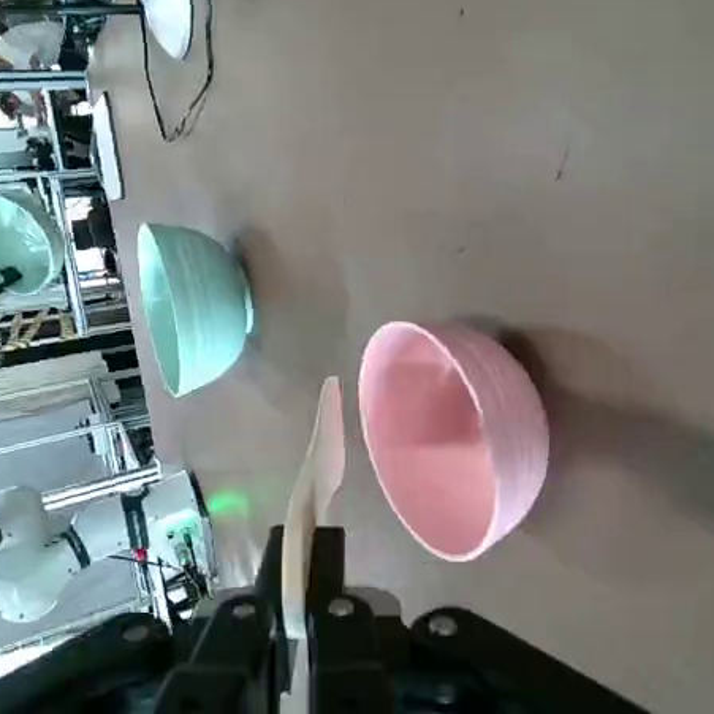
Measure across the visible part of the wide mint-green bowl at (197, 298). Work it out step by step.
Physical size ≈ 16.7 cm
Edges: (180, 227), (215, 379)
Size in the image = √((215 - 180)² + (379 - 227)²) = 156 px
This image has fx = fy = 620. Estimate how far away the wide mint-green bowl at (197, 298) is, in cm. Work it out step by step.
Distance = focal length · physical size / size in the image = 620 · 16.7 / 156 = 66.4 cm
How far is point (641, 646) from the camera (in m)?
0.27
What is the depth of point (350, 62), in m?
0.40
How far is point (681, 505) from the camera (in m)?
0.24
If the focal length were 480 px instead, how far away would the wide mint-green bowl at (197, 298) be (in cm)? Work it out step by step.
Distance = focal length · physical size / size in the image = 480 · 16.7 / 156 = 51.4 cm
